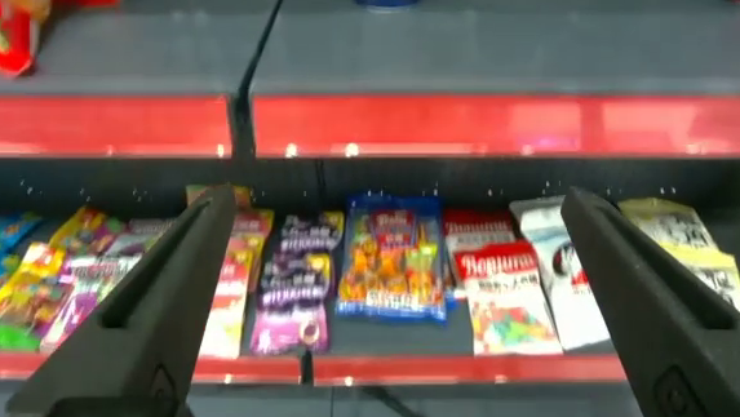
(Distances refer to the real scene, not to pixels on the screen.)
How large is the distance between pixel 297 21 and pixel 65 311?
565 mm

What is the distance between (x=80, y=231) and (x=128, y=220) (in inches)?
3.01

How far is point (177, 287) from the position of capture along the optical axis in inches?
3.38

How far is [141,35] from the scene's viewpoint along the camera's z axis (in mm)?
369

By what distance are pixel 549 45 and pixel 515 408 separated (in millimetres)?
817

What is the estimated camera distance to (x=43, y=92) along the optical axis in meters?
0.303

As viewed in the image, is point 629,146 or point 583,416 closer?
point 629,146

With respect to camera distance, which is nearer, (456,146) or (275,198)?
(456,146)

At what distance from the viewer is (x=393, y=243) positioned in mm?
676

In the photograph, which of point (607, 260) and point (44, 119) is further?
point (44, 119)

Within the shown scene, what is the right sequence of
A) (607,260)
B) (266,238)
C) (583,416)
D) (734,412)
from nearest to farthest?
(734,412), (607,260), (266,238), (583,416)

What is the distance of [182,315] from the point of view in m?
0.088

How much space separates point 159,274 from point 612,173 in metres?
0.797

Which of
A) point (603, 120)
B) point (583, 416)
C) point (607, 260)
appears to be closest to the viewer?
point (607, 260)

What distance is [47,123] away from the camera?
0.308 meters

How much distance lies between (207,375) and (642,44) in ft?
2.070

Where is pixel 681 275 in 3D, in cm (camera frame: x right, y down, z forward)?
(6.6, 1.4, 8.9)

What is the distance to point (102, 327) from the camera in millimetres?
76

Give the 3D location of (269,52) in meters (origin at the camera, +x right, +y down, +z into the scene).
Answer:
(-0.079, -0.122, 0.334)

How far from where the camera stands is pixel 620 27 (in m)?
0.362

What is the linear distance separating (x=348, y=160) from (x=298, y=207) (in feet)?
0.459

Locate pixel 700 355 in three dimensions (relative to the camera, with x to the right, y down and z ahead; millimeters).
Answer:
(58, 26, 73)

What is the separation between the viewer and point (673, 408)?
80mm
